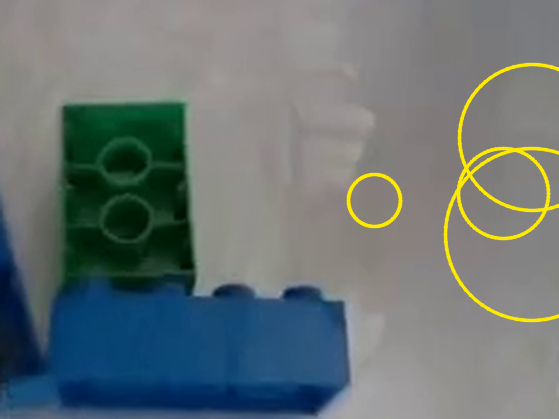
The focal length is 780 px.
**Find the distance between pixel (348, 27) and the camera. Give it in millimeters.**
roughly 249 mm

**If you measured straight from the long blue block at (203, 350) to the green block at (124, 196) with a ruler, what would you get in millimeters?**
roughly 46 mm

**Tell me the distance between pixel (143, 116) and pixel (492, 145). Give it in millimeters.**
roughly 105 mm

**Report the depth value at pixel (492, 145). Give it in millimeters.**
roughly 238 mm

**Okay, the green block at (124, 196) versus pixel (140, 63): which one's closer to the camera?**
the green block at (124, 196)

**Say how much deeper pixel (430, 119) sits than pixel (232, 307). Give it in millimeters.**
roughly 66 mm

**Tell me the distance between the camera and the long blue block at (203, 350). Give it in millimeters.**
roughly 167 mm

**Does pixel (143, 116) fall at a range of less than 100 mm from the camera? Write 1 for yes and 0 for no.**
0

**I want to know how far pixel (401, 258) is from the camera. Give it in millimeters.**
roughly 217 mm

